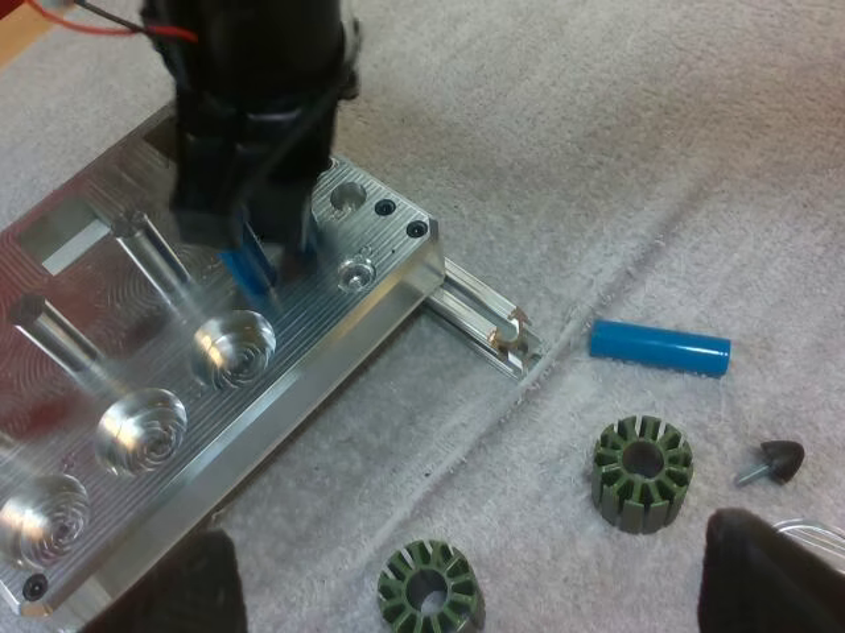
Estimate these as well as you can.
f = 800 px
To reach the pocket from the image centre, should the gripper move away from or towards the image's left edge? towards
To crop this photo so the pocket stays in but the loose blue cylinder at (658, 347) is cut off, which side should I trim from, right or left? right
